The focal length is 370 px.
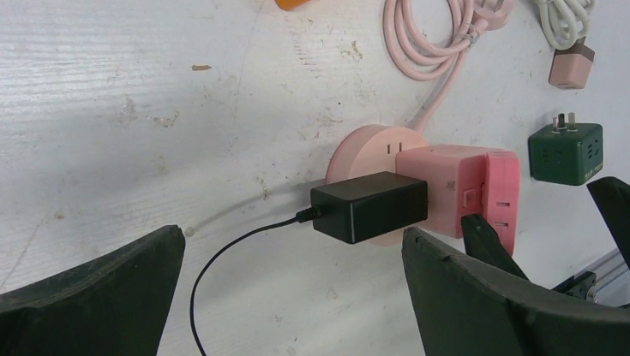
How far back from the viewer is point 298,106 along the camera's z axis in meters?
0.283

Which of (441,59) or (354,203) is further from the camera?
(441,59)

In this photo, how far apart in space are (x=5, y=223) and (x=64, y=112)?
70mm

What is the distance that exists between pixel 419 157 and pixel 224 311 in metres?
0.186

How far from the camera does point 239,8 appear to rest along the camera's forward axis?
0.248 meters

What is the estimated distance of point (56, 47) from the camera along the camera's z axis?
19.8 cm

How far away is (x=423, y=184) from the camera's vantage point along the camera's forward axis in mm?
257

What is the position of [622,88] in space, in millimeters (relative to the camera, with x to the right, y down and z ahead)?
(459, -133, 567)

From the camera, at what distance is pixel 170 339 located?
256 millimetres

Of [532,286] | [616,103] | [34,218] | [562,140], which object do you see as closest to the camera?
[532,286]

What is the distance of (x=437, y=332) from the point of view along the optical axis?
11.0cm

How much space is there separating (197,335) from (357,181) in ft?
0.534

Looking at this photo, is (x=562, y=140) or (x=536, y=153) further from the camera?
(x=536, y=153)

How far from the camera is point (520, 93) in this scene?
0.432m

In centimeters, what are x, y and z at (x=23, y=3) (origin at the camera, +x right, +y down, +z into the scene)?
(-15.1, -9.0, 18.9)

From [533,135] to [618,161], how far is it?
27.0 cm

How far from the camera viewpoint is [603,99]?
54.2 centimetres

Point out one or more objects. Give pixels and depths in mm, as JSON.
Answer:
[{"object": "table", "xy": [71, 109], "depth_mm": 206}, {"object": "black power brick", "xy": [369, 206], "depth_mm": 233}]
